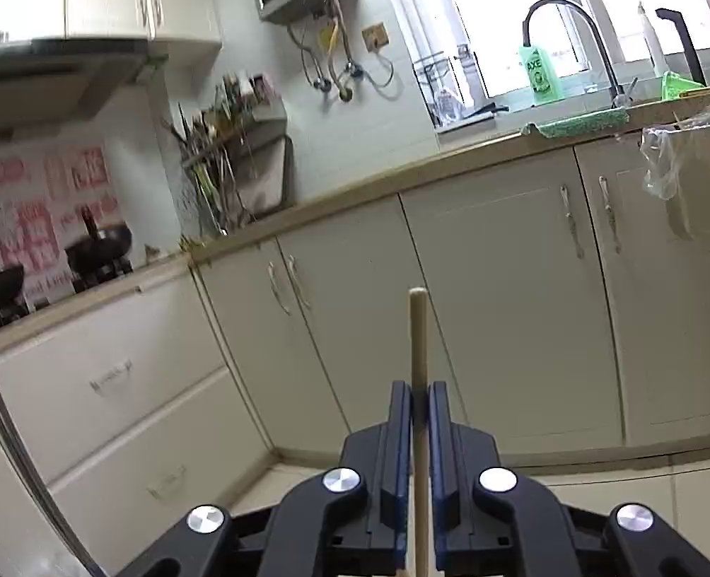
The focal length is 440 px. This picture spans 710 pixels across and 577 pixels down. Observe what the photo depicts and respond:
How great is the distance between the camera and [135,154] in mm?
1736

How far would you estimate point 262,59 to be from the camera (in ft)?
5.220

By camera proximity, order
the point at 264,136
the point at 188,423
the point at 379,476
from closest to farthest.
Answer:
1. the point at 379,476
2. the point at 188,423
3. the point at 264,136

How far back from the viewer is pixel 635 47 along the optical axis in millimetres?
1004

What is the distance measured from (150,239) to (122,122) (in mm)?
558

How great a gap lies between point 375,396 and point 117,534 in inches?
32.79

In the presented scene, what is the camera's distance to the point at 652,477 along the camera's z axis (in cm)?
74.3

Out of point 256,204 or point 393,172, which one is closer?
point 393,172

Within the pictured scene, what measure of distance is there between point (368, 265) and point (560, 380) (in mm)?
499

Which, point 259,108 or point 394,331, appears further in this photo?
point 259,108

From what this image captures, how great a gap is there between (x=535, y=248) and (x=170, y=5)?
68.72 inches

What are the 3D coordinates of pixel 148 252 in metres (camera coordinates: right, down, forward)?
(-0.863, -0.145, 1.656)

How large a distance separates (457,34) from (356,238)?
896mm

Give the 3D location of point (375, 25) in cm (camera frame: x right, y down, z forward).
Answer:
(4.0, -92.0, 133.0)

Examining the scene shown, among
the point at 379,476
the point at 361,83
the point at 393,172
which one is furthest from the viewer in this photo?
the point at 361,83

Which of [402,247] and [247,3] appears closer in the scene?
[402,247]

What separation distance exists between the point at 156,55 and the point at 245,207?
0.739 metres

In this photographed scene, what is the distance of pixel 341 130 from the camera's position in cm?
152.3

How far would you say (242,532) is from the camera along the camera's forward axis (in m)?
0.073

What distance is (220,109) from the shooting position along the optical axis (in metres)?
1.626

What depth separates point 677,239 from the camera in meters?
0.610

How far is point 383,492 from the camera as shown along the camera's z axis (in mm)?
77

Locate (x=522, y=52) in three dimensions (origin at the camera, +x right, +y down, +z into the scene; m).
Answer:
(0.490, -0.731, 1.121)
